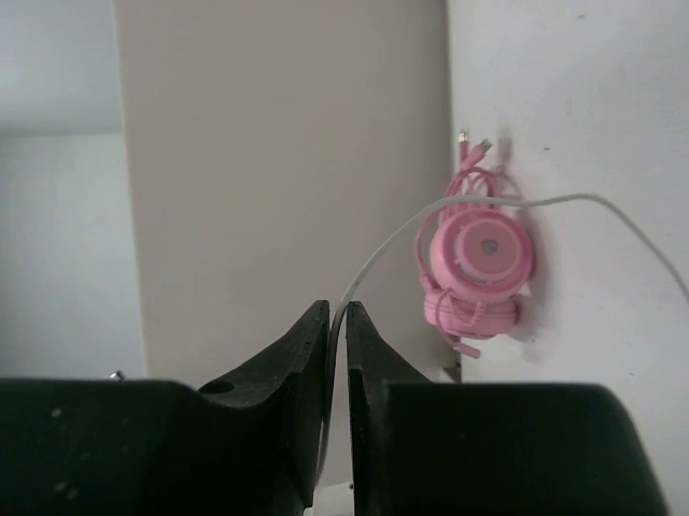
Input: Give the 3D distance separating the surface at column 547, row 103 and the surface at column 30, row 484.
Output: 45.0 cm
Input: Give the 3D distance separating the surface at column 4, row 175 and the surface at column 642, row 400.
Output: 250.5 cm
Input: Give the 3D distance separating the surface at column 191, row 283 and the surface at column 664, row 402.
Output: 67.8 cm
